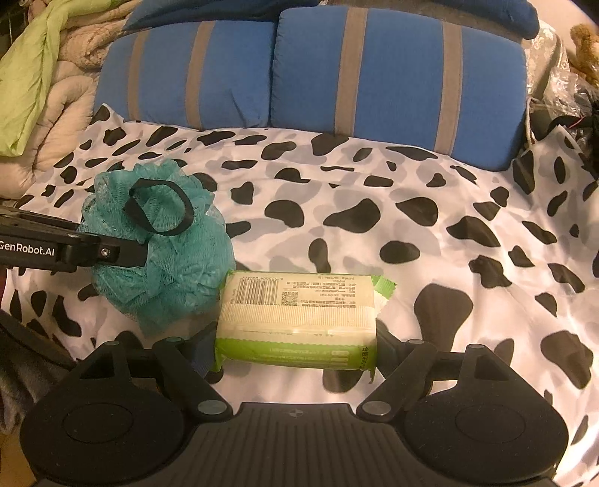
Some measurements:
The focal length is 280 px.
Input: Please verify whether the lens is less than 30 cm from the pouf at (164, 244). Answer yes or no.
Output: yes
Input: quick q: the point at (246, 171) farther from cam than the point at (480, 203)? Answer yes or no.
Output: yes
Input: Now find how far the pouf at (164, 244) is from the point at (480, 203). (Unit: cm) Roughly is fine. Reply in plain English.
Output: The segment joining the point at (480, 203) and the pouf at (164, 244) has a length of 46 cm.
